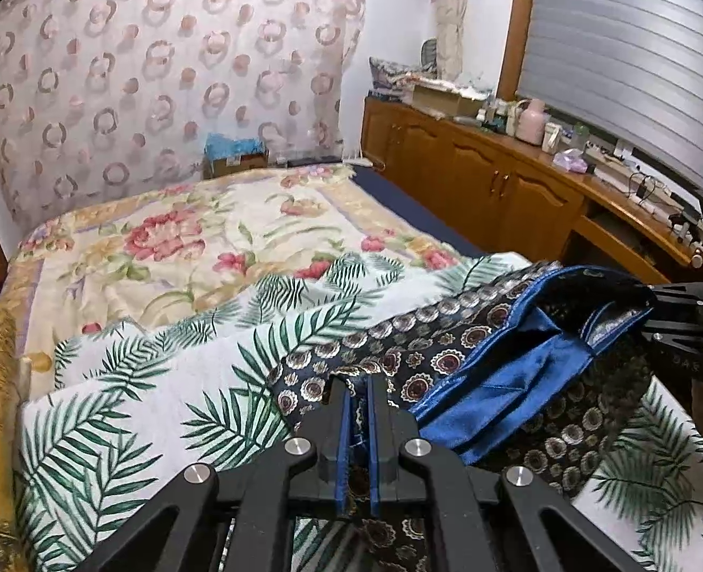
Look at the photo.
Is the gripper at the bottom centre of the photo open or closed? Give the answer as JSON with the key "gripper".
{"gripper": "closed"}
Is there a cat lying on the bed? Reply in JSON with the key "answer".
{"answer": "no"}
Which is closer to where the photo was taken from, the wooden cabinet at <503, 180> or the palm-leaf sheet at <158, 403>?
Going with the palm-leaf sheet.
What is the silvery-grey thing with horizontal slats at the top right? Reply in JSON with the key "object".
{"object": "window blind"}
How far does the surface at <556, 77> lie from the point of view of this shot?
46.8 inches, roughly.
